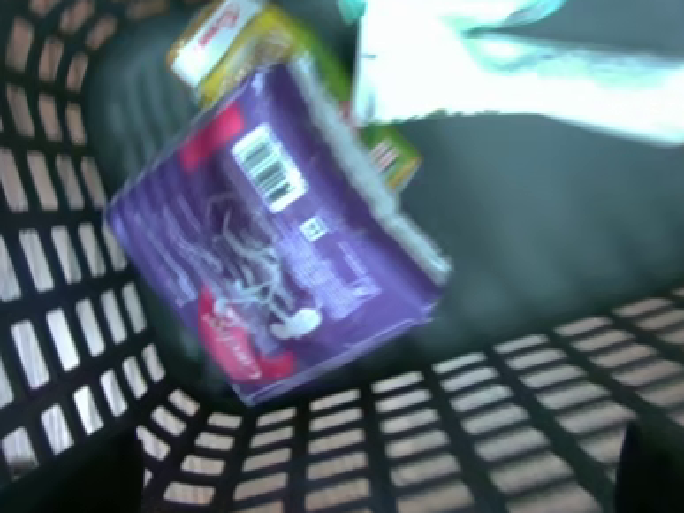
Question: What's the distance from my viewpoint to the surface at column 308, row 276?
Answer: 26 cm

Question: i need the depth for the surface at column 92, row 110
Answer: 33 cm

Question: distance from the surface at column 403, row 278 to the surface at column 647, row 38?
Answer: 22 cm

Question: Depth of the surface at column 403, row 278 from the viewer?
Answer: 25 cm

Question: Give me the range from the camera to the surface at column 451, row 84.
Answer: 30 cm

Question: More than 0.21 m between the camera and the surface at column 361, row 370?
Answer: yes

